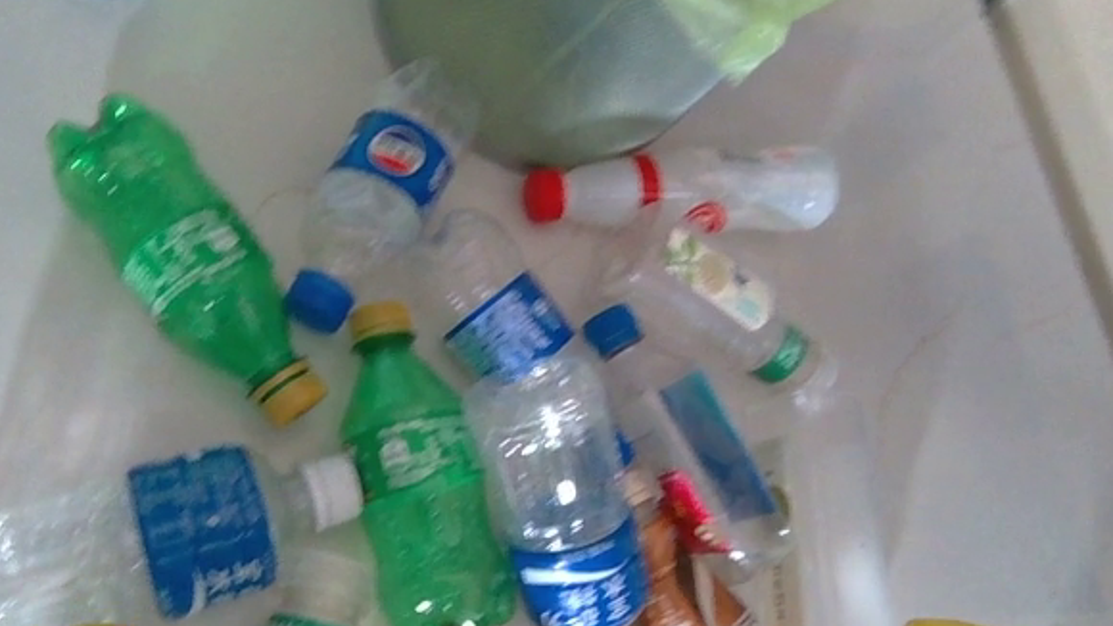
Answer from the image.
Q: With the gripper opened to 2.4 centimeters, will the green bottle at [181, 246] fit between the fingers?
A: nope
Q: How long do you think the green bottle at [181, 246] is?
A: 15.2 centimeters
